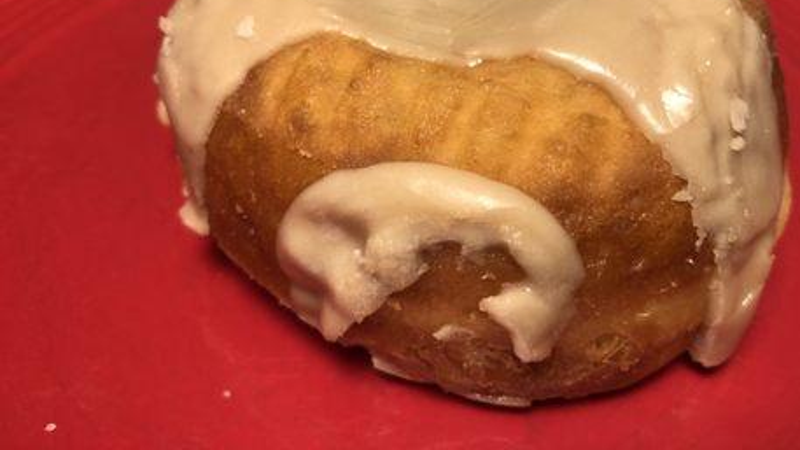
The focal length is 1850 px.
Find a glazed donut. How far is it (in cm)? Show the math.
Location: (489, 128)
Opposite edges: (163, 28), (783, 212)
Size in the image = √((783 - 163)² + (212 - 28)²) = 647 px
Real size ≈ 9.0 cm
Distance = focal length · real size / size in the image = 1850 · 9.0 / 647 = 25.7 cm
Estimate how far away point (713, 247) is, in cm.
25.6
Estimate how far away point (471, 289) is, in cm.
24.8
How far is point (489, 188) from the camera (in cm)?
24.4
